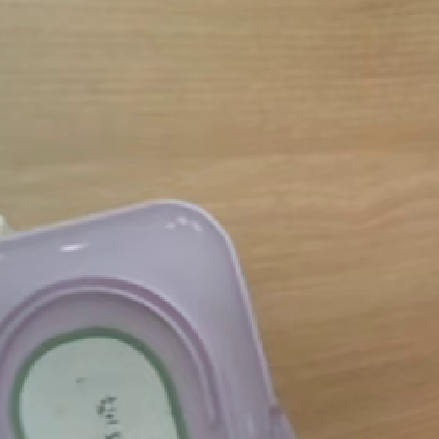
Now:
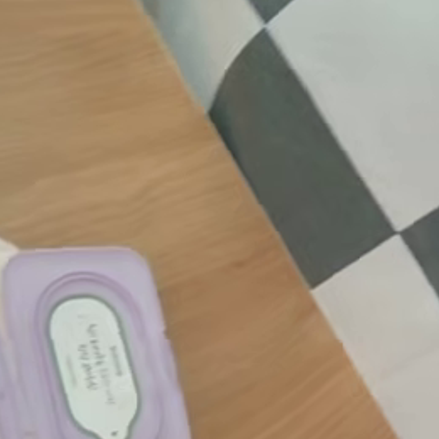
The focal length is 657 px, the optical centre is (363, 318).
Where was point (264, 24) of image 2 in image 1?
out of view
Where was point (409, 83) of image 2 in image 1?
out of view
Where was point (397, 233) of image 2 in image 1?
out of view
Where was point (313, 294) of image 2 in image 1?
out of view
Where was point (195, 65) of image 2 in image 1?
out of view
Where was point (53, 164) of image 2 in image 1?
[265, 138]
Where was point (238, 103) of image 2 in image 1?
out of view
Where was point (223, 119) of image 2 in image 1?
out of view
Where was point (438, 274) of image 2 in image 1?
out of view
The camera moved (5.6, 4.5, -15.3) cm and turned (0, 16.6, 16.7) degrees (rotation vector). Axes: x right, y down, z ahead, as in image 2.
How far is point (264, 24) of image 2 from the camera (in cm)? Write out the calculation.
In image 1: out of view, so can't triangulate
Estimated depth: about 42.0 cm
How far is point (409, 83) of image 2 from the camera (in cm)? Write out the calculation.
In image 1: out of view, so can't triangulate
Estimated depth: about 39.1 cm
